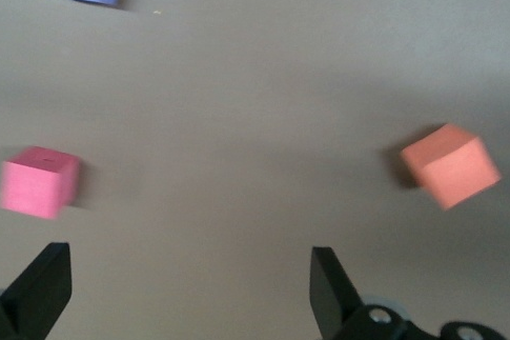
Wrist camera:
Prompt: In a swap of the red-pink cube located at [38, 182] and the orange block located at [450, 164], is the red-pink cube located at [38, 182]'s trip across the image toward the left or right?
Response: Right.

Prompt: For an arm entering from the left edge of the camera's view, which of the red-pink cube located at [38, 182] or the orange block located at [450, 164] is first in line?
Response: The red-pink cube.

